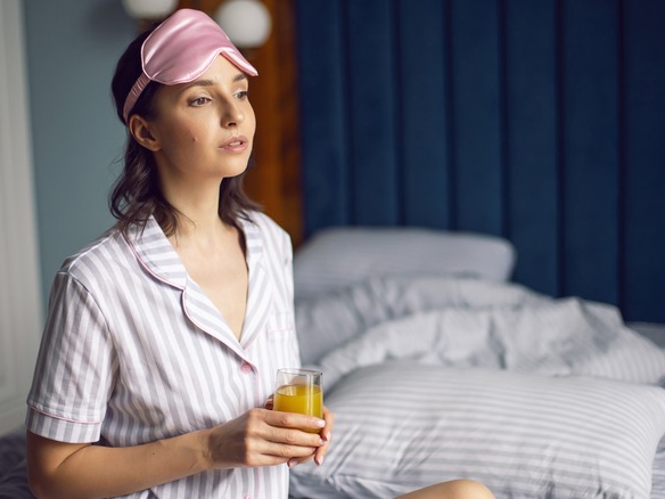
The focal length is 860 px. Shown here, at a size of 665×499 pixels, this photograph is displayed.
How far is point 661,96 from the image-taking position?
2576mm

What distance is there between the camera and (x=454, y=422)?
1552 millimetres

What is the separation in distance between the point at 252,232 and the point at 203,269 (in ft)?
0.48

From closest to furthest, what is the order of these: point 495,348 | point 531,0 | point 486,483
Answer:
1. point 486,483
2. point 495,348
3. point 531,0

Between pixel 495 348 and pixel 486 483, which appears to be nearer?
pixel 486 483

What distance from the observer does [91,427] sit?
1.16 meters

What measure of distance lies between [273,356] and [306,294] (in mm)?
1465

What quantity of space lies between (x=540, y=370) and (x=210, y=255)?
39.6 inches

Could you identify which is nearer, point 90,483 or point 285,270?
point 90,483

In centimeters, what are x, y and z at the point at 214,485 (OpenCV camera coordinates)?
(-17, 34, 122)

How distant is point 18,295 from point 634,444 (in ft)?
8.13

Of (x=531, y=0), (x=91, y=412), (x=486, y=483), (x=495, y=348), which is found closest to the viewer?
(x=91, y=412)

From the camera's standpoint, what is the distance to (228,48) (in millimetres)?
1251

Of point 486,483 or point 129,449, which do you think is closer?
point 129,449

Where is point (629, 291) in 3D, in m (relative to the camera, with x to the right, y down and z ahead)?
(0.93, 0.13, 2.70)

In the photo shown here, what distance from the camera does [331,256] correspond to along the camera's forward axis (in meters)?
2.83

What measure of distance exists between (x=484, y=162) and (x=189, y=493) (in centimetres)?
192

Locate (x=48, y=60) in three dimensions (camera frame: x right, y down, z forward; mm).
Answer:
(-1095, -726, 3292)

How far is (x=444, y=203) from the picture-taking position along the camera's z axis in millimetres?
2968

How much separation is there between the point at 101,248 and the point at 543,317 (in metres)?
1.37

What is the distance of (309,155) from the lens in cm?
312

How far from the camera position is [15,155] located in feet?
10.6

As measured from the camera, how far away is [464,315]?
7.36ft
